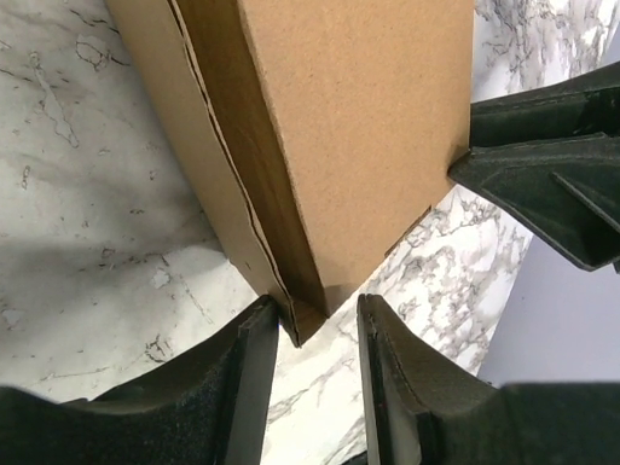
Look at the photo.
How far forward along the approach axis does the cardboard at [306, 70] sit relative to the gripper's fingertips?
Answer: For the fingertips to be even with the cardboard at [306, 70], the arm must advance 12 mm.
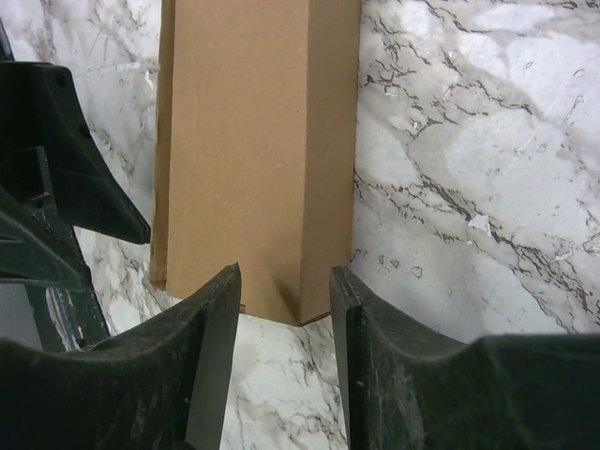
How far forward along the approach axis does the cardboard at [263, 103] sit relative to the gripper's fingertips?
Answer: For the fingertips to be even with the cardboard at [263, 103], the arm must advance 68 mm.
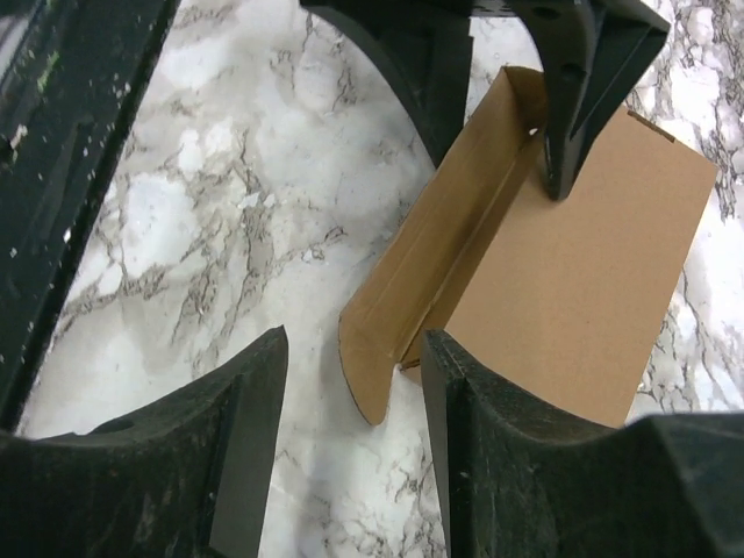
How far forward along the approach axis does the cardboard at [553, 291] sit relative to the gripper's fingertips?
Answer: For the fingertips to be even with the cardboard at [553, 291], the arm must advance 48 mm.
